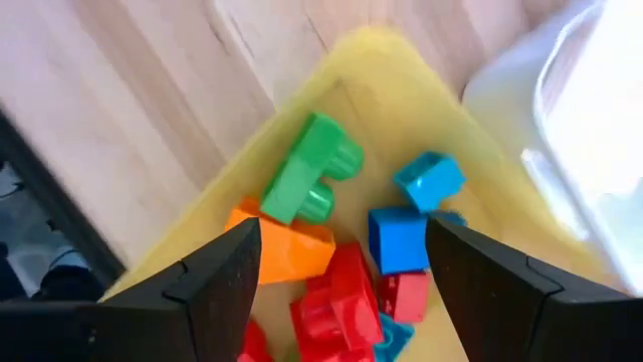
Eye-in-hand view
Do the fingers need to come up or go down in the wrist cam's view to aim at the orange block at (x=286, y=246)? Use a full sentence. The gripper, to aim squarely at the orange block at (x=286, y=246), must move in the image down.
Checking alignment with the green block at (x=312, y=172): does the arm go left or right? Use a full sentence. Horizontally, the green block at (x=312, y=172) is offset from the gripper to the left.
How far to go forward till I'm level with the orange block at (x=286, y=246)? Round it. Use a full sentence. Along the gripper's pointing direction, the orange block at (x=286, y=246) lies ahead of the fingertips by 7 centimeters.
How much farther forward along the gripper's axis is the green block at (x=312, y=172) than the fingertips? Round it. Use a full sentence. Depth-wise, along the approach, the green block at (x=312, y=172) lies in front of the fingers by 8 centimeters.
